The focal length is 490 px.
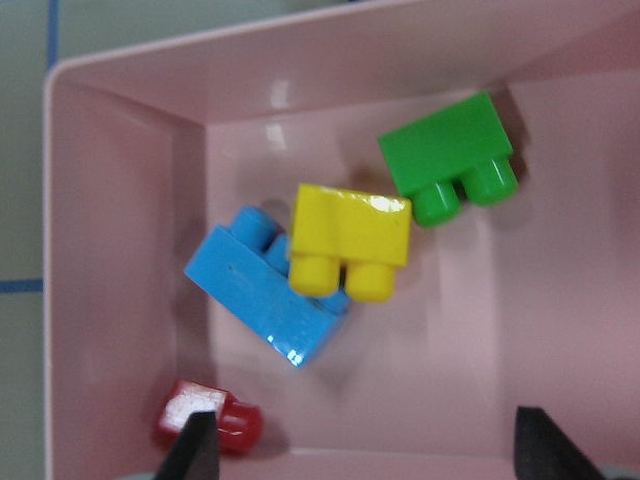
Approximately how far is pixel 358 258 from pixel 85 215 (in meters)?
0.15

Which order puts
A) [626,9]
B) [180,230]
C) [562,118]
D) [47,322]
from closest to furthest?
[626,9] → [47,322] → [562,118] → [180,230]

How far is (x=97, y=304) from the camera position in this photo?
0.28 meters

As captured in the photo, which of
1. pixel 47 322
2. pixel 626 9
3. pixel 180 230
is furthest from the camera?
pixel 180 230

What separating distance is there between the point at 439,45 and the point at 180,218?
202 mm

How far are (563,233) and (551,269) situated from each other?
21mm

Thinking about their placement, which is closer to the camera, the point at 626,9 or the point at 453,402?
the point at 626,9

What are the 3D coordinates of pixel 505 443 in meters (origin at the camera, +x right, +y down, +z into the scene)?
(0.106, 0.117, 0.278)

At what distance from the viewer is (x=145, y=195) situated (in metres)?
0.32

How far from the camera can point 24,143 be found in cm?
38.9

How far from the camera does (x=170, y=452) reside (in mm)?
121

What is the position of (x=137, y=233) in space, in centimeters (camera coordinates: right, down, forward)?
(-11.7, -0.4, 31.5)

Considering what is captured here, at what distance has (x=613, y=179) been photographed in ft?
0.88

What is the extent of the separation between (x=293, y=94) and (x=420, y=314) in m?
0.15

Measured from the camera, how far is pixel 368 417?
0.987ft

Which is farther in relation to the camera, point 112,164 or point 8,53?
point 8,53

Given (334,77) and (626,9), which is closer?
(626,9)

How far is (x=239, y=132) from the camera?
1.094 feet

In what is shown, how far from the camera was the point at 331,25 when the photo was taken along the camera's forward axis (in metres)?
0.23

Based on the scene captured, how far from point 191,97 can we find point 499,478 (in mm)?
280

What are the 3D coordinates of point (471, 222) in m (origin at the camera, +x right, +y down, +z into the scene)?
(0.090, -0.011, 0.288)

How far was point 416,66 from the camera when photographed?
26.9 cm
